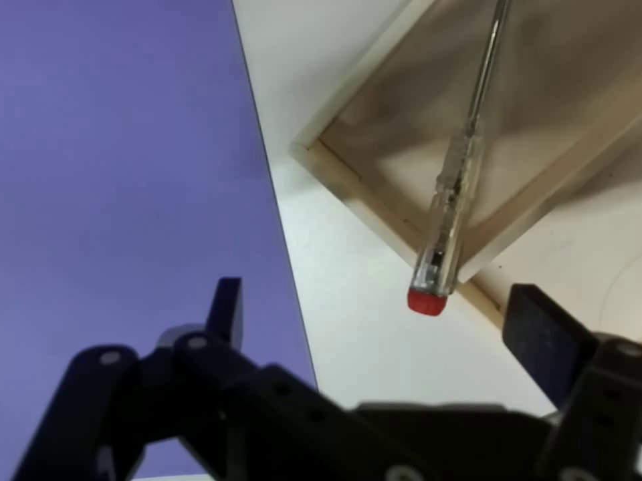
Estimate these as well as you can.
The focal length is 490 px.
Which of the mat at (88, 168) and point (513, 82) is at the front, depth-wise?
point (513, 82)

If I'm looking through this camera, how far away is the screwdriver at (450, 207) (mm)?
202

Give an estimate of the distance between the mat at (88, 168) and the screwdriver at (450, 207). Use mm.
174

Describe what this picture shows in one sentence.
A slim screwdriver with a clear handle and a red end rests over the corner of a wooden tray on a white surface, next to a flat purple sheet, with black gripper parts at the bottom.

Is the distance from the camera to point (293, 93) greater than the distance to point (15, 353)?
no

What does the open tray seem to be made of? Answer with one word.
Wood

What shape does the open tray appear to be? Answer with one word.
Rectangular

